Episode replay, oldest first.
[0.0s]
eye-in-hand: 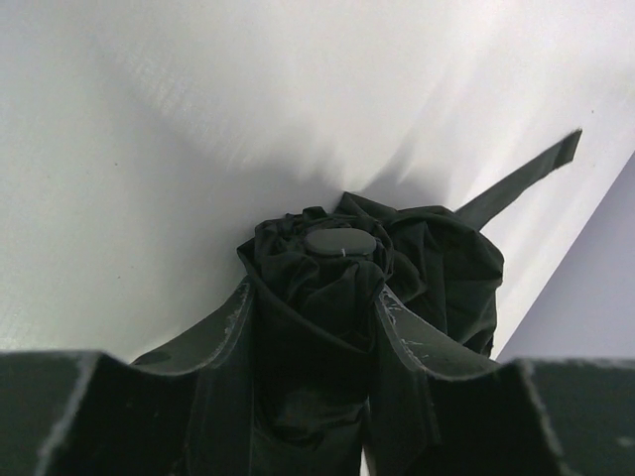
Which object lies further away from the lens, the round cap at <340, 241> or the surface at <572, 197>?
the surface at <572, 197>
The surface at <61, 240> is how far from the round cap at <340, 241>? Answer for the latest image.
83 mm
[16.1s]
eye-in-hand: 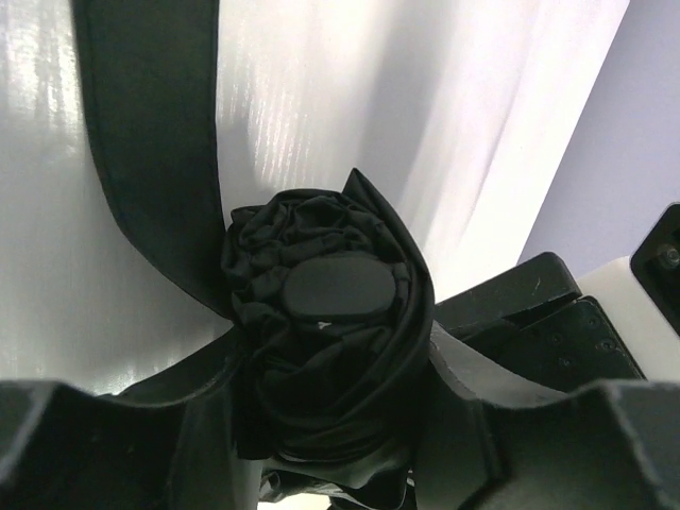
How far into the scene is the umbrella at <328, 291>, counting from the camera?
91 mm
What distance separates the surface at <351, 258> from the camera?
96 mm
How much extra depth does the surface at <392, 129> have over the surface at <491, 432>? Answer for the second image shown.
119 mm
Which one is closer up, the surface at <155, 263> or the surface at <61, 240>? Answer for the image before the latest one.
the surface at <61, 240>
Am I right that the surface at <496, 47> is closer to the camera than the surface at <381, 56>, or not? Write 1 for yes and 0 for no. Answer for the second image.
0
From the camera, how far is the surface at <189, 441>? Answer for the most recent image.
61 mm
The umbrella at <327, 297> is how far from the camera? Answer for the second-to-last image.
119 mm
